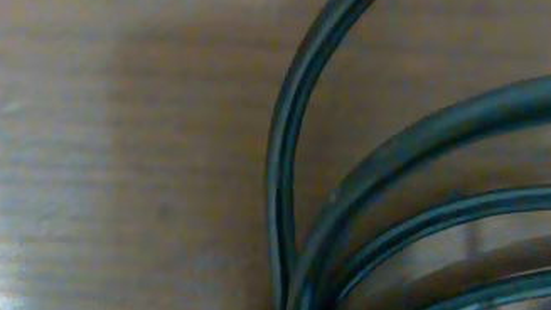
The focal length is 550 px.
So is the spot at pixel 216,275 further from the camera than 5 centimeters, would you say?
Yep
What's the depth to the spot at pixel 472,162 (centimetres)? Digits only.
9.1
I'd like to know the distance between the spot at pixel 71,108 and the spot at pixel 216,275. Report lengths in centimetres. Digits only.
3.7
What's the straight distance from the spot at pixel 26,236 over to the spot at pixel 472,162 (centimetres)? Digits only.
7.6
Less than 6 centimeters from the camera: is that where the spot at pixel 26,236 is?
Nope
